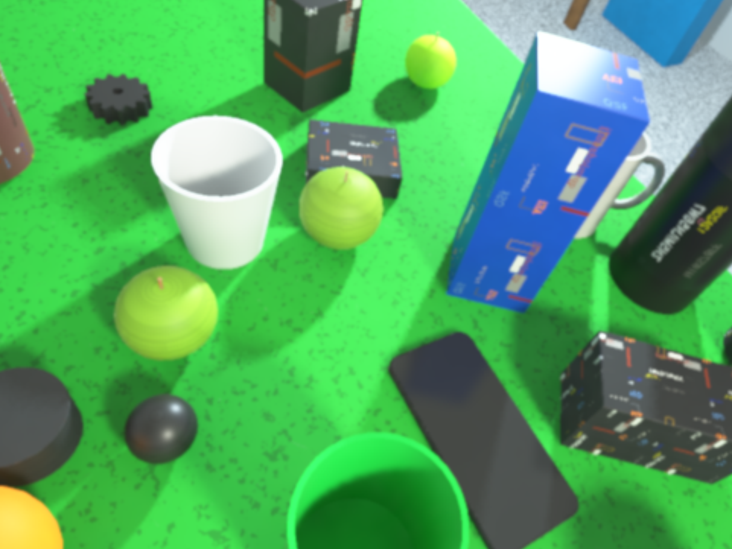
the point at (510, 400) to the gear near (119, 99) straight line: 18 inches
distance between the point at (195, 423) and the ball near (160, 429): 1 inch
nearer of the ball near (160, 429) and the gear near (119, 99): the ball
